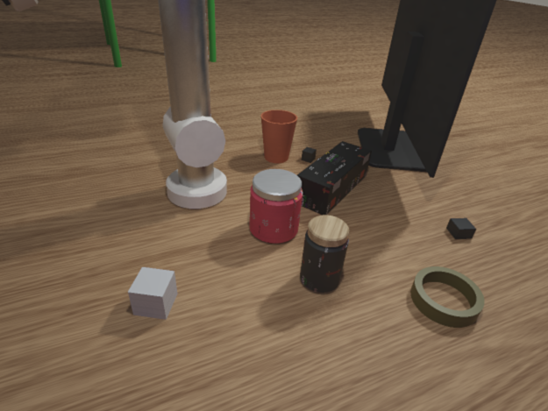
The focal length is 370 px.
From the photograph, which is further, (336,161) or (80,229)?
(336,161)

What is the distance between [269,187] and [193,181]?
0.180m

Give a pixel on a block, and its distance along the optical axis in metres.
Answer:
[461, 228], 0.677 metres

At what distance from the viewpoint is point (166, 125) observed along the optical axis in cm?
68.2

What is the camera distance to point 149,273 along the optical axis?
513 mm

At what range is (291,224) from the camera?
0.632 metres

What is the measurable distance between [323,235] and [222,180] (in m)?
0.306

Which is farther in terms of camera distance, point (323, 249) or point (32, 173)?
point (32, 173)

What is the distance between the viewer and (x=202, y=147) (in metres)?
0.658

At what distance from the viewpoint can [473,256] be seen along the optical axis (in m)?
0.653

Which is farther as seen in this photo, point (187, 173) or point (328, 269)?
point (187, 173)

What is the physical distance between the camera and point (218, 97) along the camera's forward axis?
1.229 metres

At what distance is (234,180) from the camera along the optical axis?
81.4cm

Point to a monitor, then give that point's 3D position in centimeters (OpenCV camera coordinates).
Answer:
(427, 77), at (31.4, -26.2, 76.6)

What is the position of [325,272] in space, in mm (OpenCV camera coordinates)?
(74, 96, 534)

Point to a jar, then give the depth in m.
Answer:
(275, 205), 0.597 m

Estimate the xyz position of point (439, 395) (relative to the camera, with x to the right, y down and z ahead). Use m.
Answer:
(0.196, 0.225, 0.444)

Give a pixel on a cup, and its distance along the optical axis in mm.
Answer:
(278, 134), 834 mm

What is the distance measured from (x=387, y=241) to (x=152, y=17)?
2.311 metres

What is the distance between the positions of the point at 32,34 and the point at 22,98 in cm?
93.1

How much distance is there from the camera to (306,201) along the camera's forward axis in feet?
2.407
